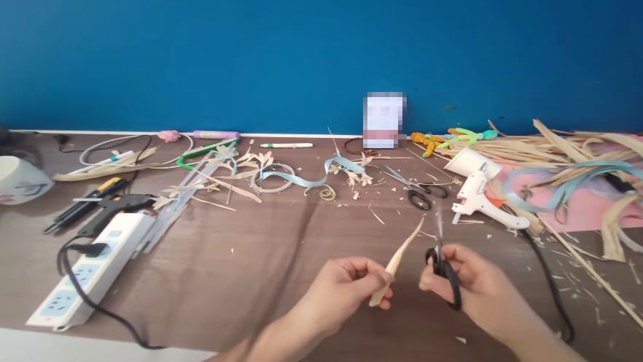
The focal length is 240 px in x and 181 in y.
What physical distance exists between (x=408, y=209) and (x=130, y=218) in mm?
473

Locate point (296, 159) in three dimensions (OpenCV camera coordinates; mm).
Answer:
(-51, -65, 514)

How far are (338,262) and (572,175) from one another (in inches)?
17.90

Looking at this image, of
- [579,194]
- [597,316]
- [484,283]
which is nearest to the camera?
[484,283]

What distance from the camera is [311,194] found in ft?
1.483

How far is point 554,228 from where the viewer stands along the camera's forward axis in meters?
0.362

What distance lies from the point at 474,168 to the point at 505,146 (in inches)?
4.92

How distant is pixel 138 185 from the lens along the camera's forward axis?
0.515m

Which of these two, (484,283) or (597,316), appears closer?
(484,283)

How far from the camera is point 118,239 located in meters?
0.410

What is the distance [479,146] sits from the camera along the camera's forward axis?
0.444 m

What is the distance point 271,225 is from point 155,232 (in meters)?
0.196

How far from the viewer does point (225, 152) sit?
1.708 feet

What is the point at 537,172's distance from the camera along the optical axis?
421 millimetres

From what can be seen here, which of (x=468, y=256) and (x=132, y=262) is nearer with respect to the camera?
(x=468, y=256)

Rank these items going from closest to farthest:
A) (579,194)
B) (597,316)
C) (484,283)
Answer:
(484,283), (597,316), (579,194)

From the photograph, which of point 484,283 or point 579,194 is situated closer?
point 484,283

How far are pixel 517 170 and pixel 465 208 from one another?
0.580ft

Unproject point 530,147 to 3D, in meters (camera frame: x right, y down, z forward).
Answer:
(0.415, -0.088, 0.431)

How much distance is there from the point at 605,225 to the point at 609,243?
4.1 centimetres

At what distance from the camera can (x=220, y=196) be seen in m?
0.474

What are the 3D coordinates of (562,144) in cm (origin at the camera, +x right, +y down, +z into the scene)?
(46.5, -9.3, 41.6)

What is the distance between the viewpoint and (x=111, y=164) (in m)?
0.551
